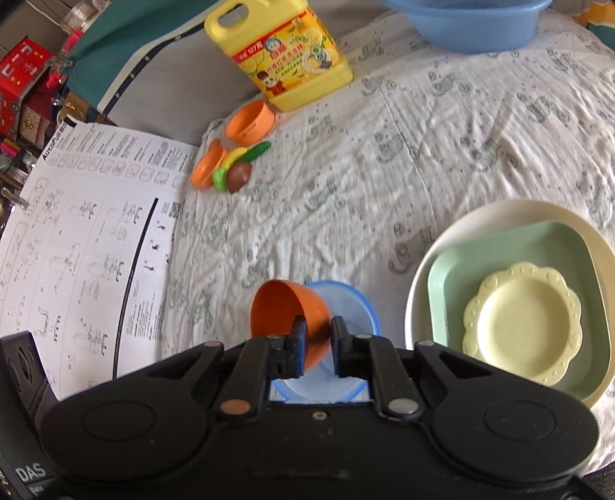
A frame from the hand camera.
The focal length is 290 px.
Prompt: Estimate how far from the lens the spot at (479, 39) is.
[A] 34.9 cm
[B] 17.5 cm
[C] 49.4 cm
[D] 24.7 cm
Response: [D]

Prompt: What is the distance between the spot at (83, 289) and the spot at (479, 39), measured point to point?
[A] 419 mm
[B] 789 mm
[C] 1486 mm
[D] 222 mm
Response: [B]

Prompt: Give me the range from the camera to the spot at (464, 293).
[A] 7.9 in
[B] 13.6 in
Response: [A]

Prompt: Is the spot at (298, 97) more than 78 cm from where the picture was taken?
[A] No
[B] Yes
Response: [A]

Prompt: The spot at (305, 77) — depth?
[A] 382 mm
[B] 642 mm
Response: [A]

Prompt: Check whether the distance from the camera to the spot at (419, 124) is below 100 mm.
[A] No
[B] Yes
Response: [A]

